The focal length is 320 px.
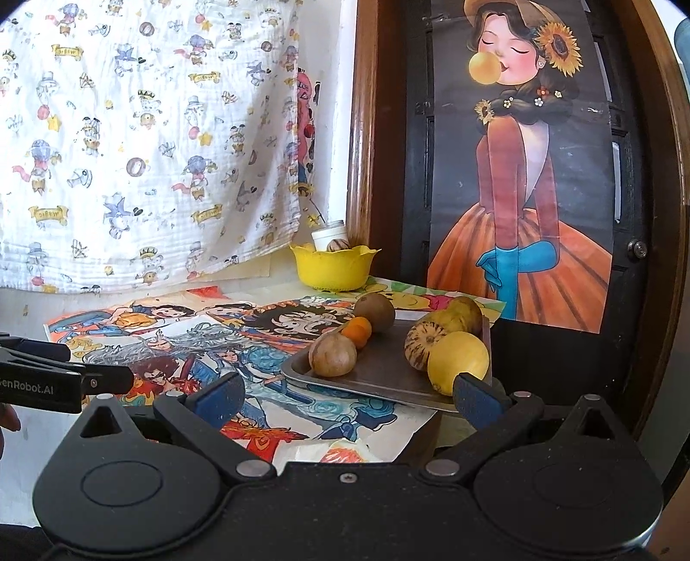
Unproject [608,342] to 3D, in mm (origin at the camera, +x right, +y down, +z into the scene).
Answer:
(799, 139, 746)

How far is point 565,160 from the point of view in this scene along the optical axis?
2.408 ft

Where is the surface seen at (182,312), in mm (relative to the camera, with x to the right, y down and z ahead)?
(-292, 26, 513)

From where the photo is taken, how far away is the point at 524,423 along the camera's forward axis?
69 mm

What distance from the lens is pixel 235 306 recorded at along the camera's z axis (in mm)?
580

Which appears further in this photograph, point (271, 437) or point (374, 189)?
point (374, 189)

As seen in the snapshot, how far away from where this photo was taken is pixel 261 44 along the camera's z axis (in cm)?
55.2

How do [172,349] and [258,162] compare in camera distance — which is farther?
[258,162]

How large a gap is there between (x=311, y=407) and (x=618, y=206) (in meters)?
0.995

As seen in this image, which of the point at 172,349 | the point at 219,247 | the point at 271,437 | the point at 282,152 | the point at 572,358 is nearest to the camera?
the point at 271,437

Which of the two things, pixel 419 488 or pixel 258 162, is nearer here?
pixel 419 488

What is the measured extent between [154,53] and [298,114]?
0.423 metres

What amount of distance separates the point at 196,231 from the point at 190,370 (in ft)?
1.145

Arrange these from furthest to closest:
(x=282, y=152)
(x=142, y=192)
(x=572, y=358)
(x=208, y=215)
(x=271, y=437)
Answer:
(x=572, y=358)
(x=282, y=152)
(x=208, y=215)
(x=142, y=192)
(x=271, y=437)

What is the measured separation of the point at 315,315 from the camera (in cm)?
55.5

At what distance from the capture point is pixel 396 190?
974 mm

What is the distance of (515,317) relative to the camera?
897mm

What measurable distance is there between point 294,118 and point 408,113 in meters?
0.456

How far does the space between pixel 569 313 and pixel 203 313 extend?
961 mm

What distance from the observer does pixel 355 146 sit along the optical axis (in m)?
0.839

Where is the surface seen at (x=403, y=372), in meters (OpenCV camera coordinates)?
(0.058, 0.079, 0.334)

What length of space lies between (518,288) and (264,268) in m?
0.728

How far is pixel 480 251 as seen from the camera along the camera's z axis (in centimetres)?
92.4
